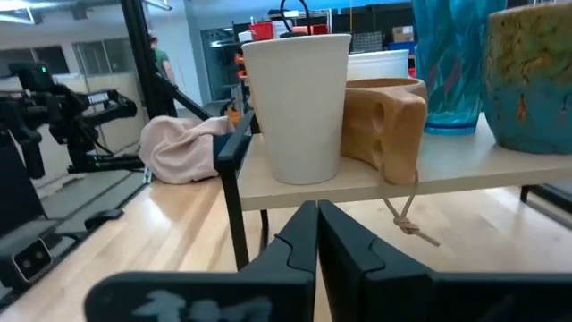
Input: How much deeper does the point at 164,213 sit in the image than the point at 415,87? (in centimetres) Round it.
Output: 29 centimeters
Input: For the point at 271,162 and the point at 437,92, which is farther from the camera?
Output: the point at 437,92
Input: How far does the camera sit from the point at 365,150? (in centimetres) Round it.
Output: 25 centimeters
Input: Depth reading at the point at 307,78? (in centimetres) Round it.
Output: 19 centimeters
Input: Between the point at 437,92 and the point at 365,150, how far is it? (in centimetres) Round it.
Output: 14 centimeters
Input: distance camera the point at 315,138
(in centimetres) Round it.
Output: 21 centimeters
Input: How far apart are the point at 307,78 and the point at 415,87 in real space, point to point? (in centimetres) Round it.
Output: 10 centimeters
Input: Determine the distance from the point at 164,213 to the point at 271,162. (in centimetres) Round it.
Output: 36 centimeters
